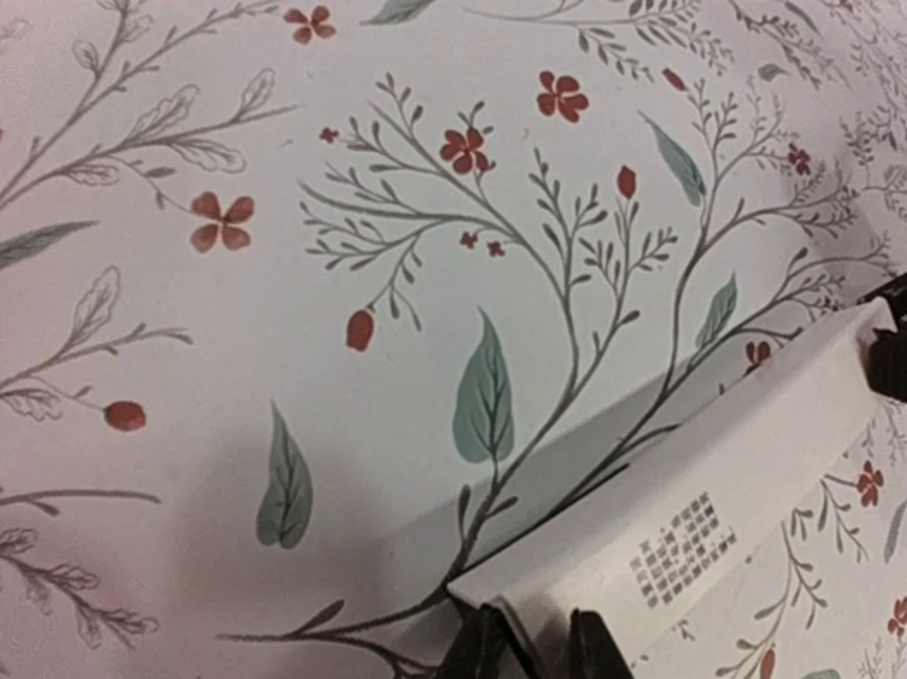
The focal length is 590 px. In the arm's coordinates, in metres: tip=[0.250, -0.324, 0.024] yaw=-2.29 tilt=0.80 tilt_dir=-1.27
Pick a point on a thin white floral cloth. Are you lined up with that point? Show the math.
Thin white floral cloth: at (386, 227)
Where the gripper would land if lowered straight down: (534, 633)
Gap right in the image ~ -0.024 m
Gap up in the image ~ 0.079 m
Image right, in the arm's axes = (cos(yaw), sin(yaw)) = (cos(-2.29), sin(-2.29)) = (-0.659, -0.752)
Image up, in the arm's axes = (-sin(yaw), cos(yaw)) = (0.752, -0.659)
Move = gap right * image right + gap up * image up = -0.024 * (-0.659, -0.752) + 0.079 * (0.752, -0.659) = (0.075, -0.034) m
New position = tip + move = (0.250, -0.324) + (0.075, -0.034) = (0.325, -0.358) m
Distance to move = sqrt(0.075**2 + (-0.034)**2) = 0.082 m
Lined up (within 0.02 m)? 0.082 >= 0.02, so no
